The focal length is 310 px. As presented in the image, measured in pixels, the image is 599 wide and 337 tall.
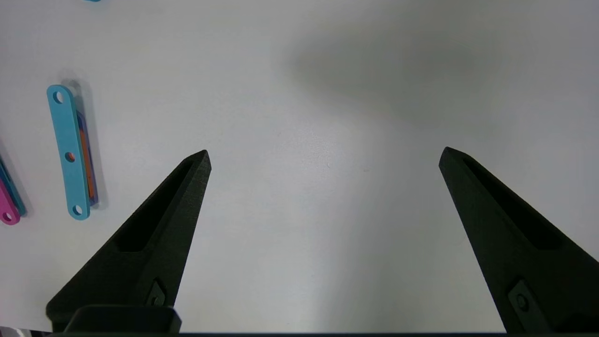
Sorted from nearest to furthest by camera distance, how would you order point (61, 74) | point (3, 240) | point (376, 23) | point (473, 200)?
point (473, 200), point (376, 23), point (61, 74), point (3, 240)

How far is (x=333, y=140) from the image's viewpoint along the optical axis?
9.06 inches

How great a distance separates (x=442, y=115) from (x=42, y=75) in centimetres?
31.6

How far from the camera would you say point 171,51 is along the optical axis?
22.7 centimetres

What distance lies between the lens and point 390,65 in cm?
20.9

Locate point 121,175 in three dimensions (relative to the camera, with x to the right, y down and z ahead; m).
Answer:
(-0.159, 0.003, 0.267)

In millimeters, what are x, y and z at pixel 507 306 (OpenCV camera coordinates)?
(57, 37, 83)

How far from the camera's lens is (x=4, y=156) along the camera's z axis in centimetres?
28.0

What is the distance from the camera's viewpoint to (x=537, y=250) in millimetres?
75

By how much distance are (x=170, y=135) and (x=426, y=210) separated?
0.212 meters

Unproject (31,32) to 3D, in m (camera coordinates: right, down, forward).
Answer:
(-0.213, -0.110, 0.238)

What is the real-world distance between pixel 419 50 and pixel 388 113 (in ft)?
0.149

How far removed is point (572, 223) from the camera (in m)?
0.222

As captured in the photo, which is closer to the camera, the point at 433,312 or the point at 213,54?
the point at 213,54

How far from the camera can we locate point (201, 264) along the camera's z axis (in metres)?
0.282

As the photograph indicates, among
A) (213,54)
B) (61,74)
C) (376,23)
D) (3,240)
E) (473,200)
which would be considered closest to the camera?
(473,200)

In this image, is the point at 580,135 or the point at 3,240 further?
the point at 3,240

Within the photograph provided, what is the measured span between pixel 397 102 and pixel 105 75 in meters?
0.227

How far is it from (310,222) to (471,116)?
0.143m

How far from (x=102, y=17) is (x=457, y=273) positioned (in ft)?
1.118

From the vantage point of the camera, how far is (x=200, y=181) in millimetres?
114

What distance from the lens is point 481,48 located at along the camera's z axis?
0.650ft

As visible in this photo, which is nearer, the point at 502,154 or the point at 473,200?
the point at 473,200
